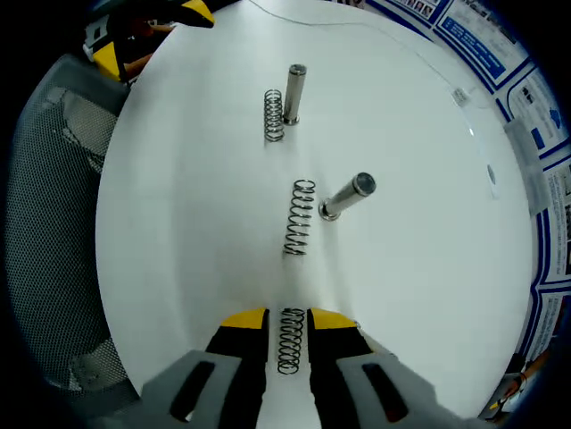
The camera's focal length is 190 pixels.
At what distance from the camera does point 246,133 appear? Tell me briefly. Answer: Maybe 14.1 centimetres.
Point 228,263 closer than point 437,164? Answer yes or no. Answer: yes
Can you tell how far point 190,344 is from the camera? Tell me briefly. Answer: The camera is 10.8 centimetres from point 190,344.
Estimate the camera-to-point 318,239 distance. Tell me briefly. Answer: Point 318,239 sits about 13.2 centimetres away.
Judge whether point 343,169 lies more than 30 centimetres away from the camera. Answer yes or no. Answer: no
